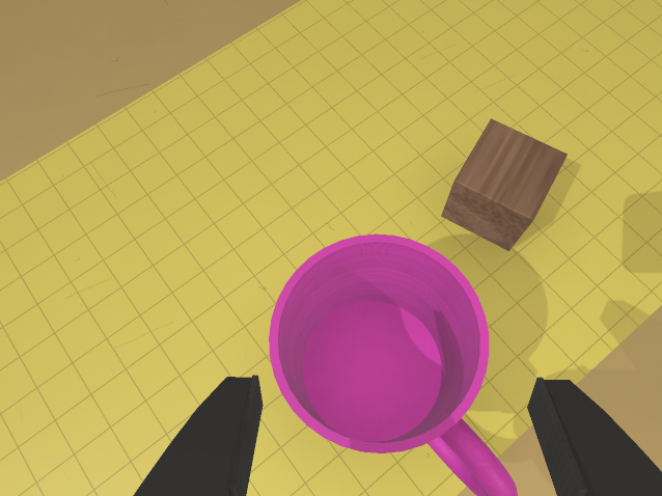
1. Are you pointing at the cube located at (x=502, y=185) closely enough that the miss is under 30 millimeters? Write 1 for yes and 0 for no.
0
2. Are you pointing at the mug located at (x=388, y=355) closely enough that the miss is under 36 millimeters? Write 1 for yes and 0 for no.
0
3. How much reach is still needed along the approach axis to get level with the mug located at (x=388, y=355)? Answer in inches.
around 3.7 inches
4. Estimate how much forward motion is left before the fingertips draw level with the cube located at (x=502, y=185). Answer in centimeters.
around 13.5 centimeters
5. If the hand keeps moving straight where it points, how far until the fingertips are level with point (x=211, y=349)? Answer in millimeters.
around 100 millimeters
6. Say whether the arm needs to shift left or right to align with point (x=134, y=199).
left
